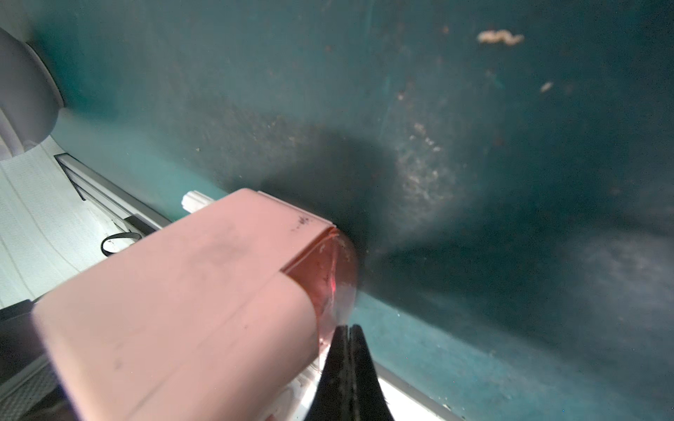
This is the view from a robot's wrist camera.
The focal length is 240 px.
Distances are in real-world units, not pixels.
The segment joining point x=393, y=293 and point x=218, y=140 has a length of 4.2 inches.
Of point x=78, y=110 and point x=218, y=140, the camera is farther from point x=78, y=110.
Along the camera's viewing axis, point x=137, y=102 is 5.7 inches out.
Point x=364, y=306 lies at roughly 4.4 inches from the camera.
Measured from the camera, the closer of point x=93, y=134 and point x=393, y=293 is point x=393, y=293.
